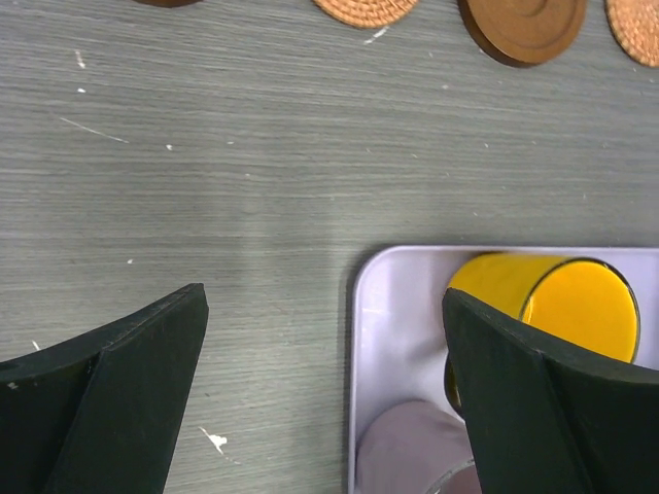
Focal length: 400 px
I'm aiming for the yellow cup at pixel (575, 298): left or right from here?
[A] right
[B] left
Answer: [A]
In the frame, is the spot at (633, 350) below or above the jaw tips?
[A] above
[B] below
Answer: [B]
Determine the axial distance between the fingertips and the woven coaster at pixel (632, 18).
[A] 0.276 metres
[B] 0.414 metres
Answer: [A]
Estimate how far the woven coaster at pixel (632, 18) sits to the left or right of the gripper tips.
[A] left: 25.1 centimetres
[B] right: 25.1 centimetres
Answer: [B]
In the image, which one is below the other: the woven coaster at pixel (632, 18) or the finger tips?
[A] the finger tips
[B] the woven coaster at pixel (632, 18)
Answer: [A]
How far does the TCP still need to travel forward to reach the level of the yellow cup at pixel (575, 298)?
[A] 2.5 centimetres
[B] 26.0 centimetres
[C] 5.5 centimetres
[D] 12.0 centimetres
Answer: [C]
